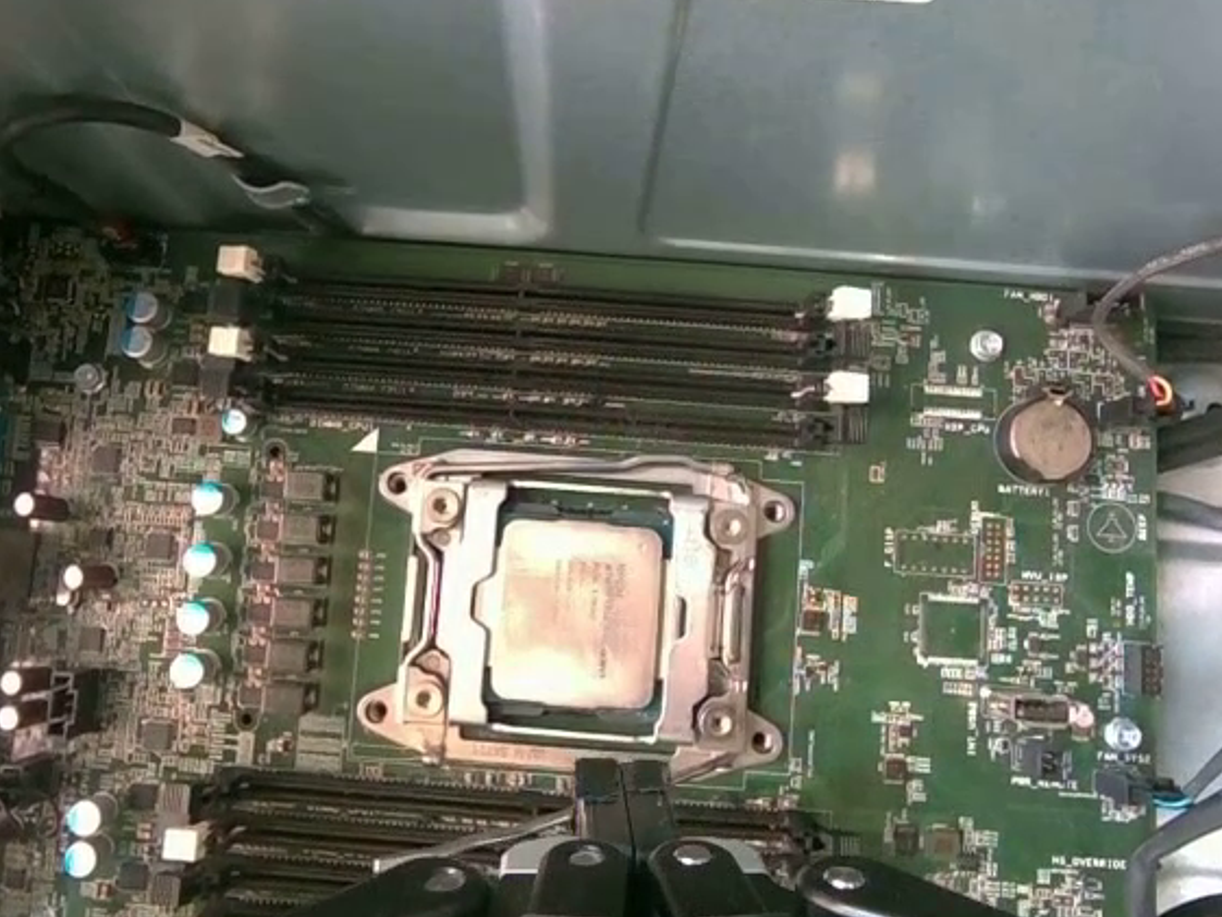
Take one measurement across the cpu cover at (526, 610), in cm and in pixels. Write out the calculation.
Real size ≈ 8.4 cm
Endpoints: (403, 603), (751, 623)
Size in the image = √((751 - 403)² + (623 - 603)²) = 349 px
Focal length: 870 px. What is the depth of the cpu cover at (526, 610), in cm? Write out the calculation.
Distance = focal length · real size / size in the image = 870 · 8.4 / 349 = 20.9 cm
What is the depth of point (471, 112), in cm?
16.7
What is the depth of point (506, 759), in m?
0.21
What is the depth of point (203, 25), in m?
0.14
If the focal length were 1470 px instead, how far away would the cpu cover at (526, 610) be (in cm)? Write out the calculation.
Distance = focal length · real size / size in the image = 1470 · 8.4 / 349 = 35.4 cm
